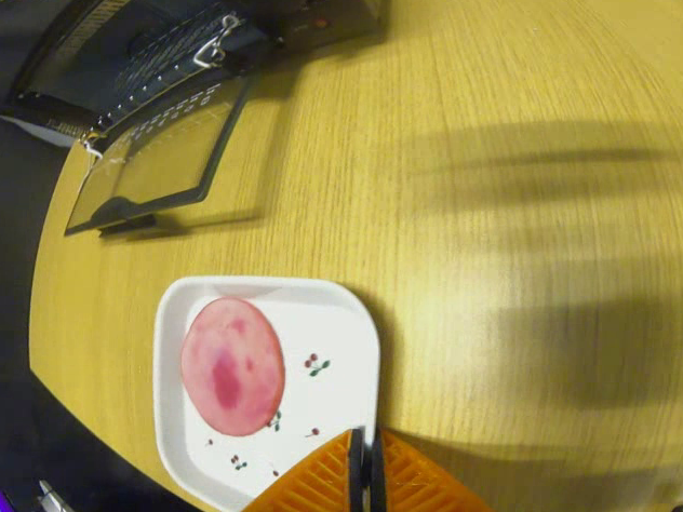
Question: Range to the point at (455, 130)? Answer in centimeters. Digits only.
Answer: 17.8

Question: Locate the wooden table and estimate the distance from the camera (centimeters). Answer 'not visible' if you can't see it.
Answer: (587, 223), 13.4 cm

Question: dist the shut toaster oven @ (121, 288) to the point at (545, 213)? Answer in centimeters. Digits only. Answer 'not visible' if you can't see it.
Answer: not visible

